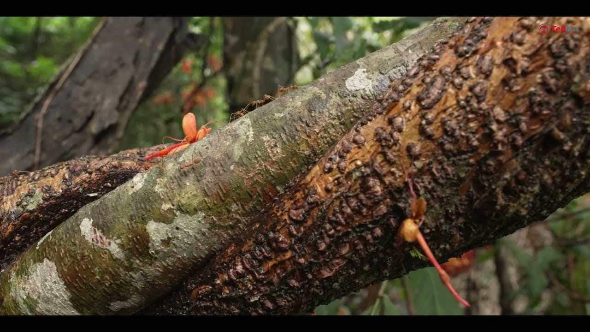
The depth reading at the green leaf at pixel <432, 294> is 386 millimetres.
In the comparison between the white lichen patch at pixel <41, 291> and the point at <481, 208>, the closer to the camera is the point at <481, 208>.
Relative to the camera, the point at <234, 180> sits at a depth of 204 millimetres.
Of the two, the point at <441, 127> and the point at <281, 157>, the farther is the point at <281, 157>.
